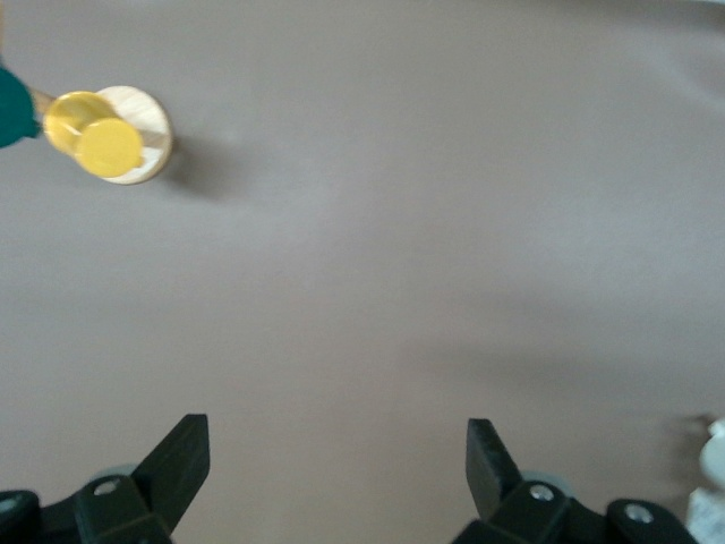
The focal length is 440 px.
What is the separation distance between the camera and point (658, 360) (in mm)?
592

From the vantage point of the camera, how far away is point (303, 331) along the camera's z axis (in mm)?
612

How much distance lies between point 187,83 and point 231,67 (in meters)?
0.06

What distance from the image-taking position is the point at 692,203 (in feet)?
1.88

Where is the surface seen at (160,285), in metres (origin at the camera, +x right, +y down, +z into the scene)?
(-0.290, 0.011, 0.615)

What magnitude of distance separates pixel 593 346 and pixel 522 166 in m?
0.26

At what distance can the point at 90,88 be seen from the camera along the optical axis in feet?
1.96

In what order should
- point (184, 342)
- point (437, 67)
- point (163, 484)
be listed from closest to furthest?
point (163, 484) → point (437, 67) → point (184, 342)

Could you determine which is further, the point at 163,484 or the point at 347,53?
the point at 347,53

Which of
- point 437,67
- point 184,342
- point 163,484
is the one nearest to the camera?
point 163,484

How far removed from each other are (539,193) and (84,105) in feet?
1.81

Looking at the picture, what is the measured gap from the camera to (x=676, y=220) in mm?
576

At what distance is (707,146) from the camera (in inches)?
22.32

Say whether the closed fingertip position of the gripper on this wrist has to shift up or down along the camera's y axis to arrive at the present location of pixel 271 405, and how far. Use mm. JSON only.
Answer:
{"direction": "down", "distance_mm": 120}

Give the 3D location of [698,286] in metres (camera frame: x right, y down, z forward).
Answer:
(0.445, 0.012, 0.582)

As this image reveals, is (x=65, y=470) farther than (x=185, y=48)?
Yes

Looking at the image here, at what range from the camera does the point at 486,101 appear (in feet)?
1.89

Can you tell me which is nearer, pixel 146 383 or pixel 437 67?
pixel 437 67

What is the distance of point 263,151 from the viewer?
593 millimetres

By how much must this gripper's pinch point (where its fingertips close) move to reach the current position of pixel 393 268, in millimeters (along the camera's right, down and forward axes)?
(48, -74, 434)

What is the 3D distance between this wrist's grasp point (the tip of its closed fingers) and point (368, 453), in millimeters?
496

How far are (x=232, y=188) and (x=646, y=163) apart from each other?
55.2 cm

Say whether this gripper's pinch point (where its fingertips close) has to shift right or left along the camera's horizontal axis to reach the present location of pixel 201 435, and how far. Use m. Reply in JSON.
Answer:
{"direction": "left", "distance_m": 0.044}

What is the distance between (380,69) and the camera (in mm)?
577

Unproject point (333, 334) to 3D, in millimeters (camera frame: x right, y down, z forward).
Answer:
(-45, 80, 610)

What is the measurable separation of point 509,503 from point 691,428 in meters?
0.66

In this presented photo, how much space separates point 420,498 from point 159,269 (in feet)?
1.62
